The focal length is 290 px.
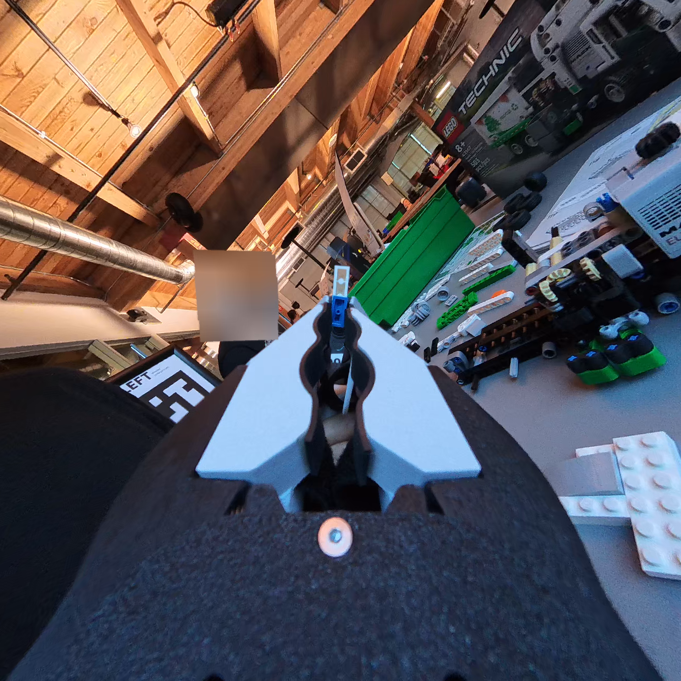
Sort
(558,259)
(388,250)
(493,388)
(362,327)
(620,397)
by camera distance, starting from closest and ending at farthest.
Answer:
(362,327), (620,397), (558,259), (493,388), (388,250)

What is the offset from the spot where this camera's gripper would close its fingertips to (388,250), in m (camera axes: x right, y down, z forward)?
(0.127, -0.222, 0.597)

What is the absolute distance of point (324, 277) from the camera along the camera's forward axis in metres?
3.59

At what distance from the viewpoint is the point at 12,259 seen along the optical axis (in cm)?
273.9

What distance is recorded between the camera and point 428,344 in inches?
14.46

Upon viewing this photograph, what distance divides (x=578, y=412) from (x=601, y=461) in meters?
0.04

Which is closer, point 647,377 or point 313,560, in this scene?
point 313,560

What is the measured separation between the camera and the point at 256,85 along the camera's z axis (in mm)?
3778

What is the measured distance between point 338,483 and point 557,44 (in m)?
0.54

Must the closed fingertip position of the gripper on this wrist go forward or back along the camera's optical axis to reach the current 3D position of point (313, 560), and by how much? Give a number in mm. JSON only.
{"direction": "back", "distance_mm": 105}

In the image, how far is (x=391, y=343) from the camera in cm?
10.6

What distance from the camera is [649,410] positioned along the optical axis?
123 mm

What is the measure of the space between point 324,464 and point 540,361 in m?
0.17

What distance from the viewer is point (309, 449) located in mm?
71

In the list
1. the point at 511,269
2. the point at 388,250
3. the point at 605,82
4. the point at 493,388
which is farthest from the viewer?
the point at 388,250

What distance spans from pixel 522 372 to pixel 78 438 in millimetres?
369

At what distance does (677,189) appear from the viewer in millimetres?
114

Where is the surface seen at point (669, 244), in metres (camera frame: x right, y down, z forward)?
(0.139, -0.040, 0.121)

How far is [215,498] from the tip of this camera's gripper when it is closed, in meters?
0.11

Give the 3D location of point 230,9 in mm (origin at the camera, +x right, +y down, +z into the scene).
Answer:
(-897, -2700, 2328)

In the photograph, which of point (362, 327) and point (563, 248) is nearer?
point (362, 327)

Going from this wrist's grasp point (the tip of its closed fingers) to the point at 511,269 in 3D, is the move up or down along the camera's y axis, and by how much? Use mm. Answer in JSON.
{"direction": "up", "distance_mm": 61}

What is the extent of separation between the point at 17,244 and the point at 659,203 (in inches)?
162.84

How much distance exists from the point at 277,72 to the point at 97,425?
15.687 ft

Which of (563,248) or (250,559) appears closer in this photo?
(250,559)

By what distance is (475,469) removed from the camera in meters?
0.06

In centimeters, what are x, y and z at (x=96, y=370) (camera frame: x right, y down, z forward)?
(-302.9, 37.6, 354.4)
